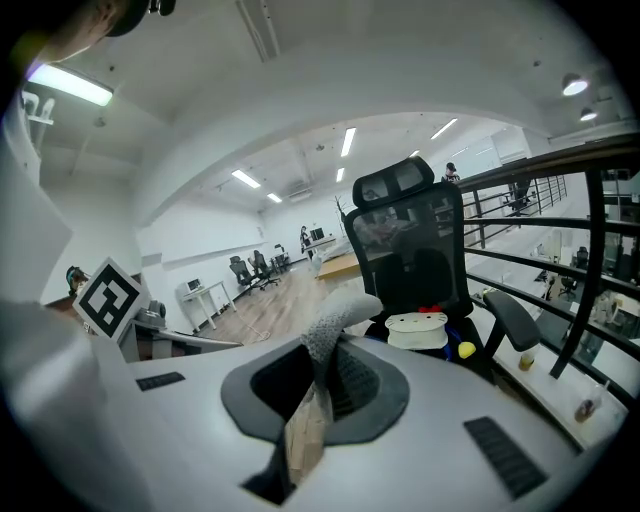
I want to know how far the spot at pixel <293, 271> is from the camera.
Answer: 5.20 metres, roughly.
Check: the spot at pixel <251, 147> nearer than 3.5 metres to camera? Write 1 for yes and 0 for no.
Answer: 1
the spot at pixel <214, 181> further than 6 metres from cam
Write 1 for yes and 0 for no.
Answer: 0
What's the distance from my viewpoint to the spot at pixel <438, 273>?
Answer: 0.51 metres from the camera.
